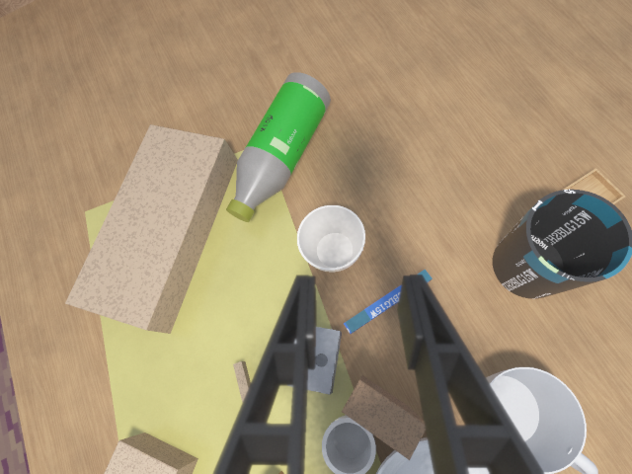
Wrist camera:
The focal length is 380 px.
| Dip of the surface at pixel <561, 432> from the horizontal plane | 84° |
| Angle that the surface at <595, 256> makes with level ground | 88° |
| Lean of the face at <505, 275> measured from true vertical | 2° |
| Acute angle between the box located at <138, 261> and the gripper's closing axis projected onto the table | 74° |
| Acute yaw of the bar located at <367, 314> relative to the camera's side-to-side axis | 32° |
